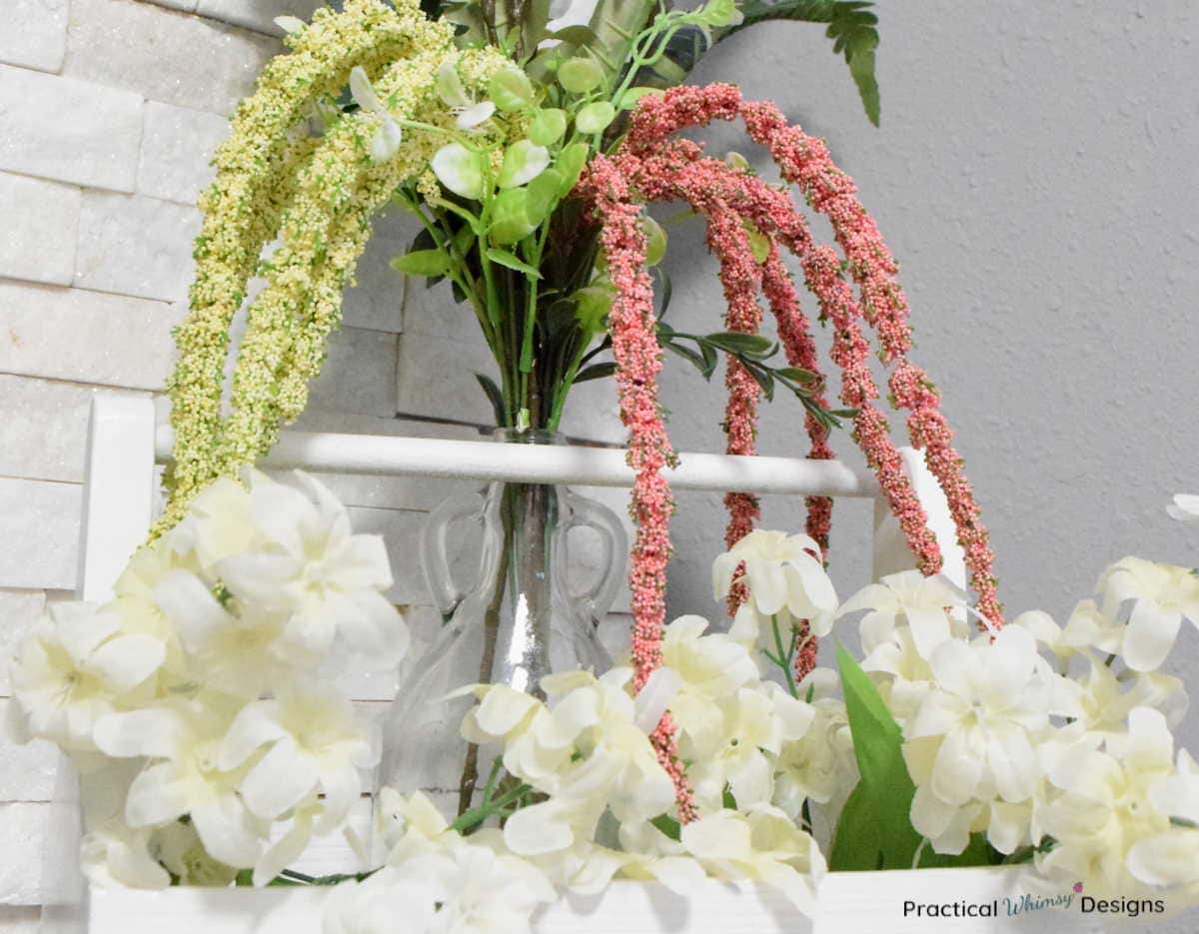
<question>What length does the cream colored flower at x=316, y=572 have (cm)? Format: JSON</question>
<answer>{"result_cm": 8.0}</answer>
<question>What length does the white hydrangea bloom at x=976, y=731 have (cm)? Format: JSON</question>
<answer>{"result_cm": 8.6}</answer>
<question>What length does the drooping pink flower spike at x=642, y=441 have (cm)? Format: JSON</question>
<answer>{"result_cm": 26.2}</answer>
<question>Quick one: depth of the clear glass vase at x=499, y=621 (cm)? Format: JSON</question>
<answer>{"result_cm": 88.3}</answer>
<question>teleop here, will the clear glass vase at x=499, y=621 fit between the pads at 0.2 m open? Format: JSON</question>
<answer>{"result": true}</answer>
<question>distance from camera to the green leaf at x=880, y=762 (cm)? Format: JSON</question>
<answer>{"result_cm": 72.0}</answer>
